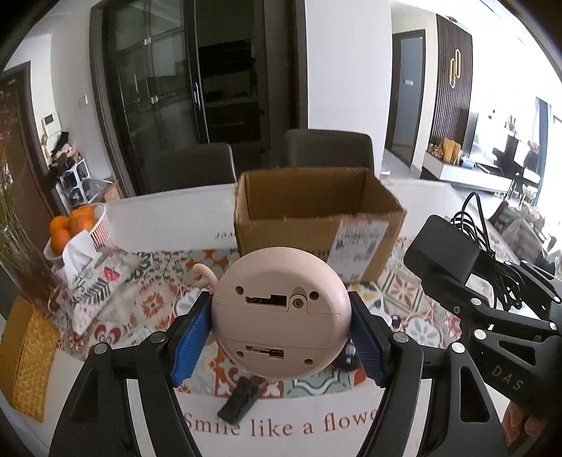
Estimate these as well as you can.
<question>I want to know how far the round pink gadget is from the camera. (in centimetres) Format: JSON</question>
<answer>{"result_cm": 9.1}</answer>
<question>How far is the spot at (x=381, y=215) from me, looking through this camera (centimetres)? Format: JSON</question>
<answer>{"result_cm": 25.9}</answer>
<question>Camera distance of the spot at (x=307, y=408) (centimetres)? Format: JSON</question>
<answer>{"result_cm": 21.6}</answer>
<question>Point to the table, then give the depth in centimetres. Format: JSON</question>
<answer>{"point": [169, 211], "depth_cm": 57.6}</answer>
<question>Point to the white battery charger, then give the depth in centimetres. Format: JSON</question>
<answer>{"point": null, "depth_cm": null}</answer>
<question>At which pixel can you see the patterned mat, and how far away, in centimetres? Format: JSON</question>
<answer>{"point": [151, 298], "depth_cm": 35.2}</answer>
